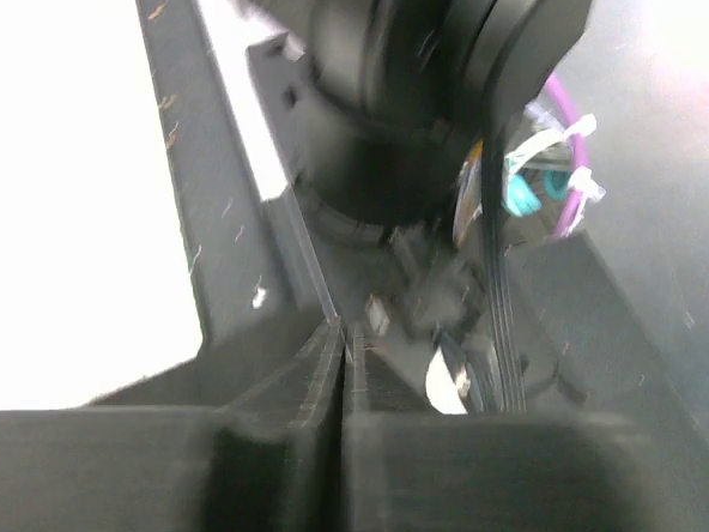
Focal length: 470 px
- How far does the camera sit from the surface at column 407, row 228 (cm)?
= 17.8
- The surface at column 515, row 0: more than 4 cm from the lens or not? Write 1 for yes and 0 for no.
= 1
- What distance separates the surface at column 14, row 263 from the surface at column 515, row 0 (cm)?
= 18.5
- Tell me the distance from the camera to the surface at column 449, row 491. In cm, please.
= 3.0
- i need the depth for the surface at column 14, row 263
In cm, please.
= 17.4
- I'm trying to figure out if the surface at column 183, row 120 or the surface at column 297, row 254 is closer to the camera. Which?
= surface at column 297, row 254
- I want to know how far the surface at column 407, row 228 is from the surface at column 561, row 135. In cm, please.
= 11.0
